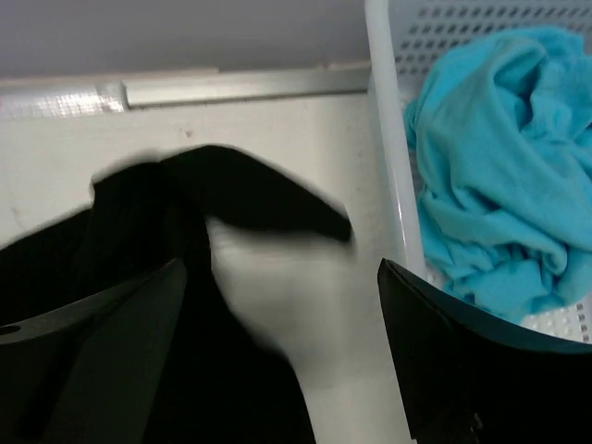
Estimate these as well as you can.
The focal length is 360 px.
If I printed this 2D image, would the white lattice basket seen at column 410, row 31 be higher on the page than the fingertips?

Yes.

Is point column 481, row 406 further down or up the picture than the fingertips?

In the picture, point column 481, row 406 appears further down.

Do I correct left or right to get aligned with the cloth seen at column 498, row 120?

Right.

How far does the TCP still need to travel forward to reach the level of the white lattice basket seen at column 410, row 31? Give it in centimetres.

Looks like 18.2 cm.

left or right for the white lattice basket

Right for the white lattice basket.

